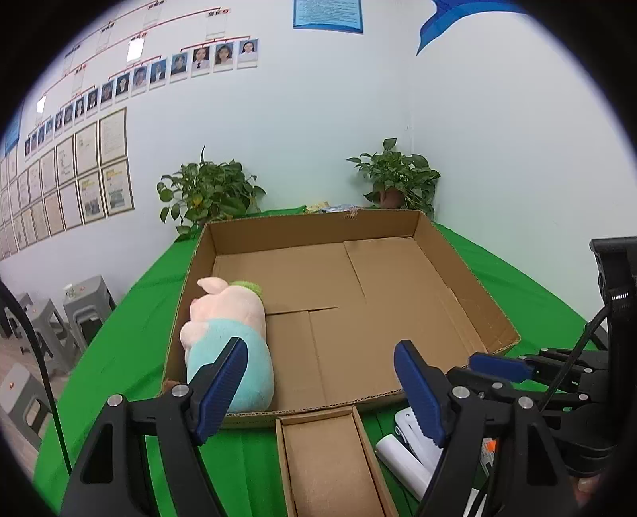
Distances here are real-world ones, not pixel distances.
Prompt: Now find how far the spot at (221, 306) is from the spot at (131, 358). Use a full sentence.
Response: The vector from the spot at (131, 358) to the spot at (221, 306) has a length of 9.7 in.

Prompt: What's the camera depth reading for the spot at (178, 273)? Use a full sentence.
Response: The spot at (178, 273) sits 23.6 in from the camera.

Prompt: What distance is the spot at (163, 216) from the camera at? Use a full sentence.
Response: From where the picture was taken, the spot at (163, 216) is about 34.5 in away.

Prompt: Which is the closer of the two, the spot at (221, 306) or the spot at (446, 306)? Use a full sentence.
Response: Between the spot at (221, 306) and the spot at (446, 306), the lens is nearest to the spot at (221, 306).

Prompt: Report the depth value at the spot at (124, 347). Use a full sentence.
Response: The distance between the lens and the spot at (124, 347) is 13.0 in.

